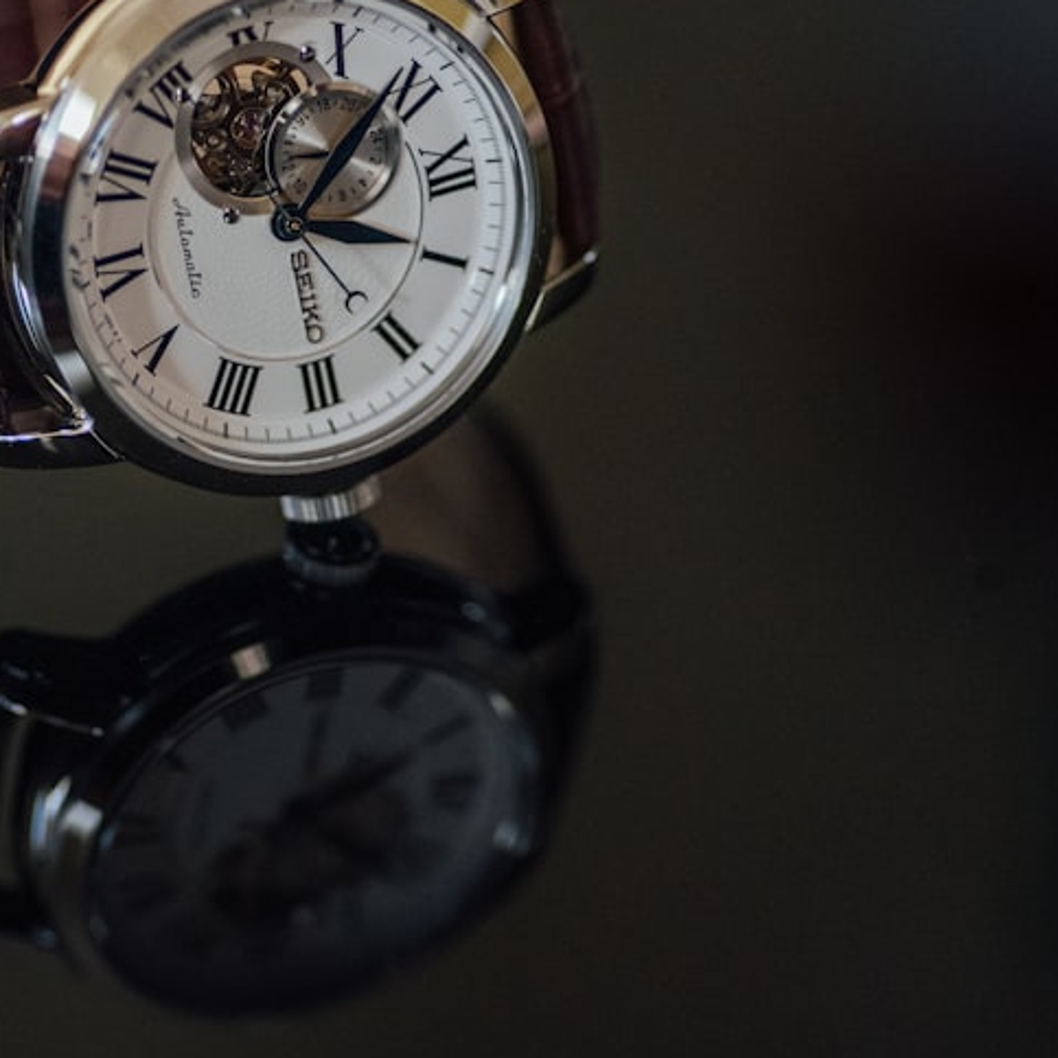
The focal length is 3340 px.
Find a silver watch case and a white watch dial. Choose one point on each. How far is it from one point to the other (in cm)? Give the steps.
Silver watch case: at (77, 117), depth ~ 21.9 cm
White watch dial: at (301, 231), depth ~ 22.9 cm
Gap in the image plane ~ 1.7 cm
Depth gap = 22.9 - 21.9 = 1.0 cm
Straight-line distance = sqrt(gap in the image plane**2 + depth gap**2) = sqrt(1.7**2 + 1.0**2) = 2.0 cm
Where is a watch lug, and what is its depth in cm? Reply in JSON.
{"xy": [44, 443], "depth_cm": 23.1}
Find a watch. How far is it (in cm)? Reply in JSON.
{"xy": [121, 169], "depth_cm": 22.3}
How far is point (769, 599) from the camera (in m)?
0.230
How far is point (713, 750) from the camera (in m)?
0.216
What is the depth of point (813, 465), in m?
0.244
